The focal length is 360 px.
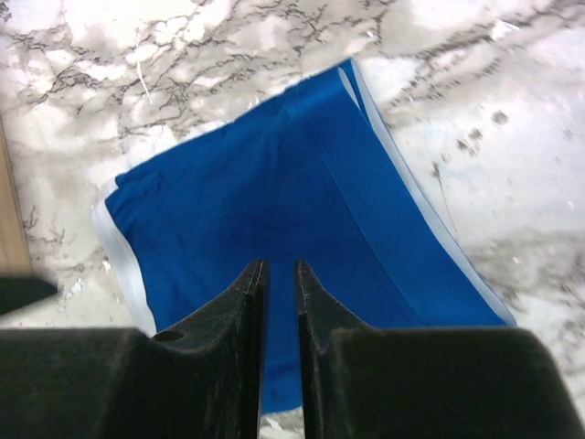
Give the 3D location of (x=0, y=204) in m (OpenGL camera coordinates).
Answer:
(-0.222, 0.013, -0.266)

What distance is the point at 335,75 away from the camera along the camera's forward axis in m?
0.176

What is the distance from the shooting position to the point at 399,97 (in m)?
0.174

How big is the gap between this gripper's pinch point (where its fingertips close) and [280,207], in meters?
0.060

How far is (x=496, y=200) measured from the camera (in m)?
0.170

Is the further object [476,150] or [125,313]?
[125,313]

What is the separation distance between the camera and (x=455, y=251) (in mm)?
181

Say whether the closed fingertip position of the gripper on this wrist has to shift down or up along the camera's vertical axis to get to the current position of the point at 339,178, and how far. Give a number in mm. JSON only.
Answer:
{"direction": "up", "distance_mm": 42}

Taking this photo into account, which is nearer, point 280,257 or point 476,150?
point 476,150

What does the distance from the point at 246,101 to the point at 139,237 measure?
11.3 cm

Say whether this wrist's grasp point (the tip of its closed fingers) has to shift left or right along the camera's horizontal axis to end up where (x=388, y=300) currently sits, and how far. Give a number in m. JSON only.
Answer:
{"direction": "right", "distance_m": 0.056}

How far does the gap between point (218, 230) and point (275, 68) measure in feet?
0.324

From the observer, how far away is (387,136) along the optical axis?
0.180m

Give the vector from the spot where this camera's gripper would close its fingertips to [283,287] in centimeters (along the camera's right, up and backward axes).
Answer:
(-0.1, -1.9, -6.4)

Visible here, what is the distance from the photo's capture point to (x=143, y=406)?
0.042 meters

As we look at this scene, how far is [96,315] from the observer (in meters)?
0.279

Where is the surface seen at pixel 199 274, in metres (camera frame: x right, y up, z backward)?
(-0.061, -0.034, -0.229)

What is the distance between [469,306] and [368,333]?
17.3cm

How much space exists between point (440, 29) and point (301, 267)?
12.6 cm

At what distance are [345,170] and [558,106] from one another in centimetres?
9.7

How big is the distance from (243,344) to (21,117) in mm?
271

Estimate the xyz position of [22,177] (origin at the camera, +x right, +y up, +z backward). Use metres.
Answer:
(-0.209, 0.034, -0.271)

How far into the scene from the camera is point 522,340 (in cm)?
3.2

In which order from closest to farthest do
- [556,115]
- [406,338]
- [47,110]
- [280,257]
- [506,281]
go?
[406,338]
[556,115]
[506,281]
[280,257]
[47,110]

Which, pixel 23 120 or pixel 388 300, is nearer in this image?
pixel 388 300

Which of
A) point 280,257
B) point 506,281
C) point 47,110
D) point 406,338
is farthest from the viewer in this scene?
point 47,110

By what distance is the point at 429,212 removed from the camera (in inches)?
7.15
